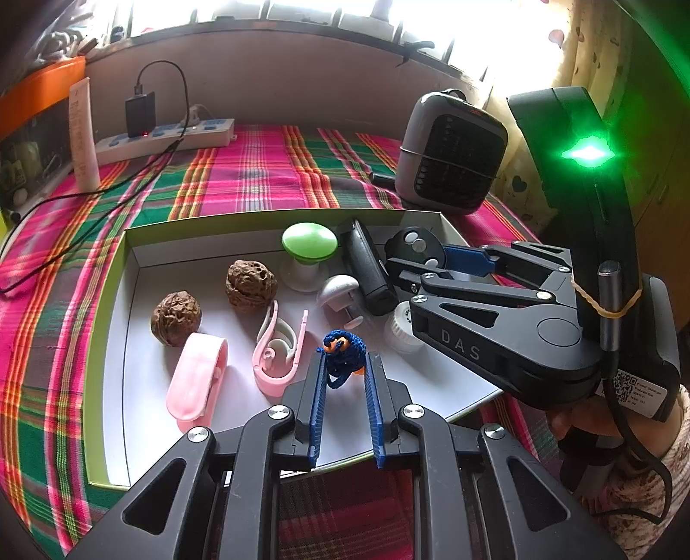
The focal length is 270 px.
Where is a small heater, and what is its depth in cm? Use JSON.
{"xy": [453, 144], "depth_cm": 21.9}
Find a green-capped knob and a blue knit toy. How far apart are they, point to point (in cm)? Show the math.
Green-capped knob: at (310, 241), depth ≈ 15.1 cm
Blue knit toy: at (346, 358), depth ≈ 11.4 cm
Gap in the image plane ≈ 6.2 cm
Depth gap = 15.1 − 11.4 = 3.7 cm
Distance = √(gap in the image plane² + depth gap²) = √(6.2² + 3.7²) = 7.2 cm
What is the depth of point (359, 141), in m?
0.414
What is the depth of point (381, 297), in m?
0.149
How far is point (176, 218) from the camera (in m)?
0.185
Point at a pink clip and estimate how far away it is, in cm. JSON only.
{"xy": [195, 386], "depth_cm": 9.0}
